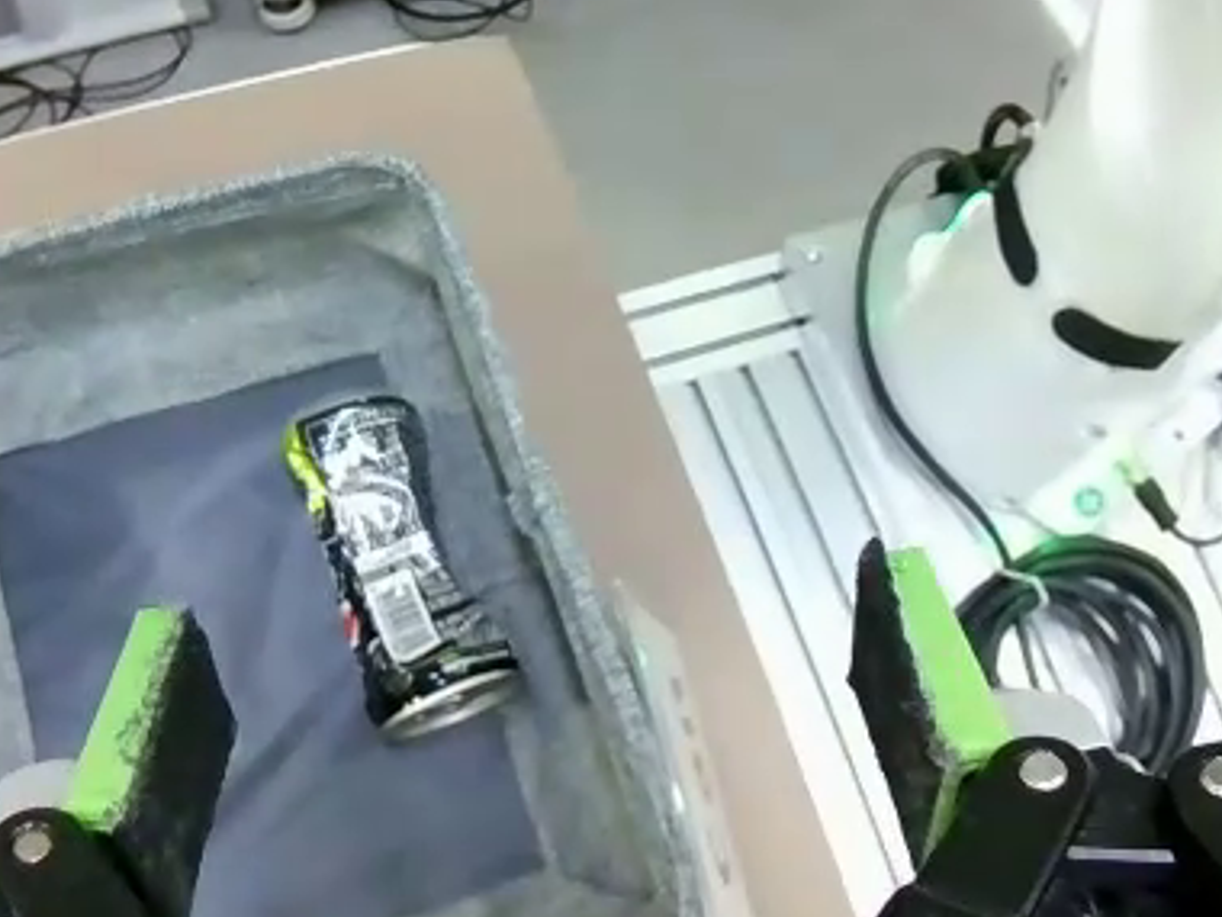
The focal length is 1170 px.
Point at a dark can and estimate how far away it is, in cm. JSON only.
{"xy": [442, 667], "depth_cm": 34.3}
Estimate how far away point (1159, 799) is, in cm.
9.4
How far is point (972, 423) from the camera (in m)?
0.522
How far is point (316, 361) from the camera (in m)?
0.443
